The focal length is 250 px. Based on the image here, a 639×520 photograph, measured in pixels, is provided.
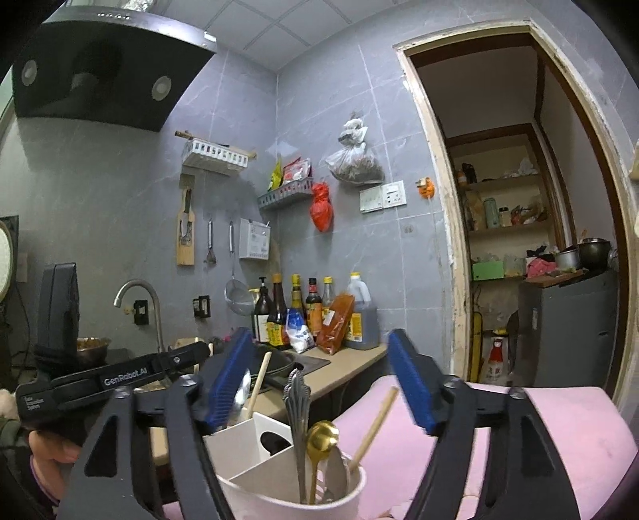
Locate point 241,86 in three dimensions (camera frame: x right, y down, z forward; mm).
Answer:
(-411, -977, 1017)

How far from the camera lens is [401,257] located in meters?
0.78

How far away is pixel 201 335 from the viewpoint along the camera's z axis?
2.650ft

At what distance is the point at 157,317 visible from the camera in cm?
57.8

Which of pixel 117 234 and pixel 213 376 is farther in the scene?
pixel 117 234

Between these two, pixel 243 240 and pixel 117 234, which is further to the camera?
pixel 243 240

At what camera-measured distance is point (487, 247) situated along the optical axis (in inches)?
64.11

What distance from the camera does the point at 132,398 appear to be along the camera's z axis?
6.5cm

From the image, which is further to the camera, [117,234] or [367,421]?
[117,234]

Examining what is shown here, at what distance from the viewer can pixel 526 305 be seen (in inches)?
36.94

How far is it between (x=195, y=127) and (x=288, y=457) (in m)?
1.12

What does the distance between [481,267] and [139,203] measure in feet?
6.68

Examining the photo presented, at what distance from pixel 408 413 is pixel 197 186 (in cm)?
97.4

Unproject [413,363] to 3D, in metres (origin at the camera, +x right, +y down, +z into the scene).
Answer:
(0.042, 0.041, 0.095)

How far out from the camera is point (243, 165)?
88.7 centimetres

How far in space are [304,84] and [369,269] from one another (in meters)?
1.06

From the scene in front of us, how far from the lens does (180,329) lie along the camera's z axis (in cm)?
74.9

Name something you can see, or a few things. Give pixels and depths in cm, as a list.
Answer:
- utensil holder (276, 476): 12.7 cm
